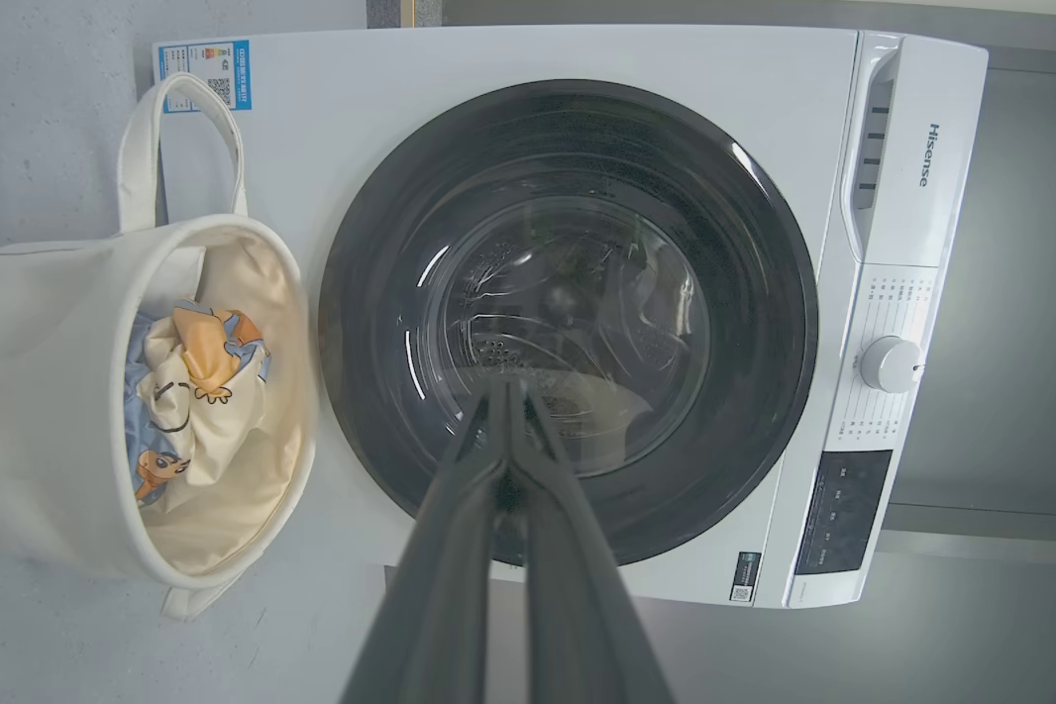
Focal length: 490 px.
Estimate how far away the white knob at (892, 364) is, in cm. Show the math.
Real span ≈ 5.3 cm
Endpoints: (862, 354), (916, 373)
Span in pixels = √((916 − 862)² + (373 − 354)²) = 57 px
Distance from the camera = focal length × real span ÷ span in pixels = 490 × 5.3 ÷ 57 = 45.6 cm
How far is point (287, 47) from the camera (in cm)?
48.0
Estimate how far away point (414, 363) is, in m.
0.528
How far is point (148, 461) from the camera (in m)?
0.350
